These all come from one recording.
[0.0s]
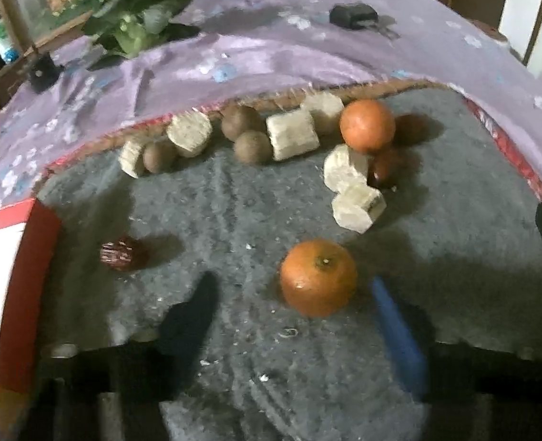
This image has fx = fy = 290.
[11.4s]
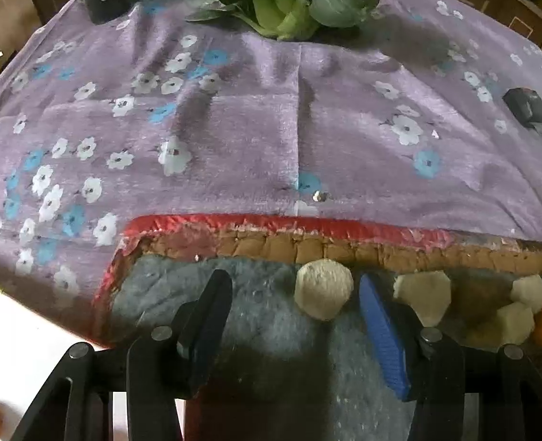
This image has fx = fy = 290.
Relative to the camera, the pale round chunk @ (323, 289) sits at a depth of 13.6 cm.
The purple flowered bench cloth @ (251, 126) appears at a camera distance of 19.2 cm.
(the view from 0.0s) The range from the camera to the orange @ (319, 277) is 11.2 cm.
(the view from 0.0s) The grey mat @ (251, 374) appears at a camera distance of 11.8 cm.
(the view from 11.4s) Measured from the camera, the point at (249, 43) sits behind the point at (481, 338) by 10.8 cm.
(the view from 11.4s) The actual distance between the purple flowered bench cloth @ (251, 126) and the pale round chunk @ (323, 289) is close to 11.8 cm.
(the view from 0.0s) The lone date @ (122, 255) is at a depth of 14.5 cm.
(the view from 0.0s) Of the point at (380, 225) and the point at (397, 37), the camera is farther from the point at (397, 37).
